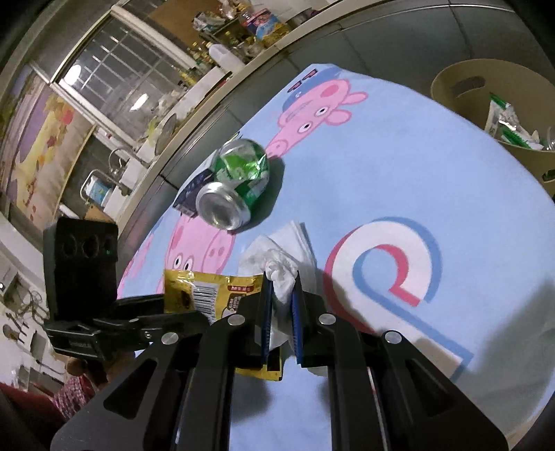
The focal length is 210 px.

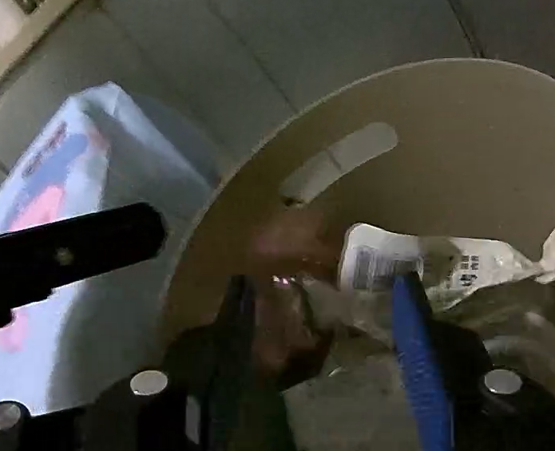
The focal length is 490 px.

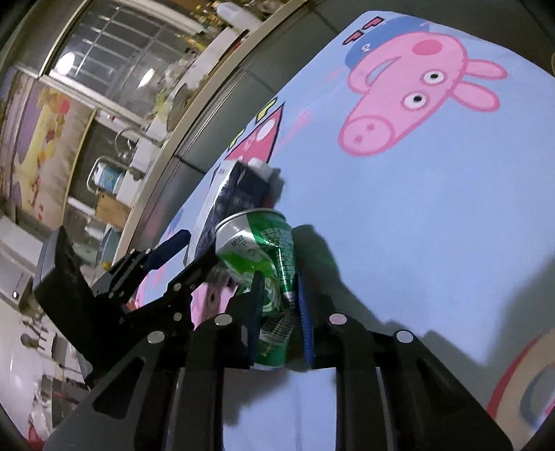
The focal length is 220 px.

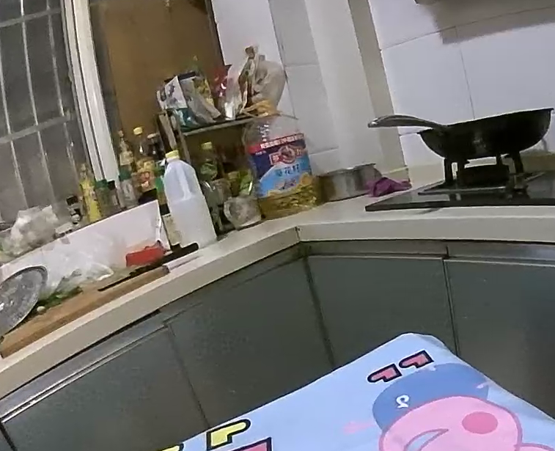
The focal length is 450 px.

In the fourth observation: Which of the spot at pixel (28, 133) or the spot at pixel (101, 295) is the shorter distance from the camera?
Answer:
the spot at pixel (101, 295)
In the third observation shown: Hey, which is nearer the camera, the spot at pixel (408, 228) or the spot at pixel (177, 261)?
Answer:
the spot at pixel (408, 228)
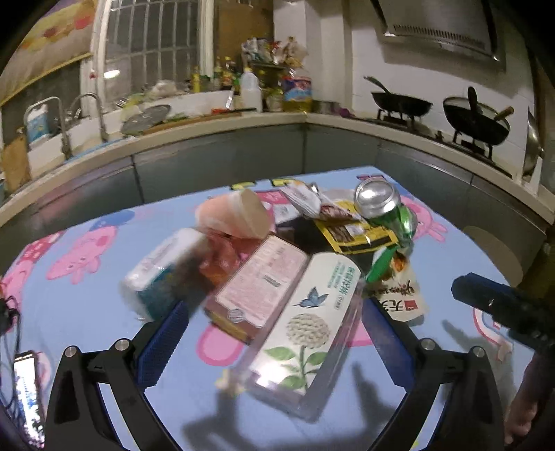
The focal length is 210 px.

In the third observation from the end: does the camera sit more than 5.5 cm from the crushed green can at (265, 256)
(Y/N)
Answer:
Y
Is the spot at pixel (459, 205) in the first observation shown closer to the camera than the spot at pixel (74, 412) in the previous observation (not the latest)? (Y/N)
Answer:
Y
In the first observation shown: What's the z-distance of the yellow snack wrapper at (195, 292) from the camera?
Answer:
around 13.9 cm
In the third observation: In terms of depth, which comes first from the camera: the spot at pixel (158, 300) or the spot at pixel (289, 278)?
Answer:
the spot at pixel (289, 278)
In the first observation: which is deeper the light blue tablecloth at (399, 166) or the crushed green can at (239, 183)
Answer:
the crushed green can
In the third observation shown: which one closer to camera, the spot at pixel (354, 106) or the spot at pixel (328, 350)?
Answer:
the spot at pixel (328, 350)
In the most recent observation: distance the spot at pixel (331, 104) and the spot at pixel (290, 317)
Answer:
around 130.0 cm
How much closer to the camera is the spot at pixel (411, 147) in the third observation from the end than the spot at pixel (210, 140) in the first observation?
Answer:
67.9 cm
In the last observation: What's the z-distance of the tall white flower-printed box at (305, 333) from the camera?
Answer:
around 12.3 cm
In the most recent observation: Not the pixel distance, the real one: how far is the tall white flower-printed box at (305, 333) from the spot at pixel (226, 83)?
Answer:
around 143.1 cm
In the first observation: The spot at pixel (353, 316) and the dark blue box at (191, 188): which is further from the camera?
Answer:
the dark blue box at (191, 188)
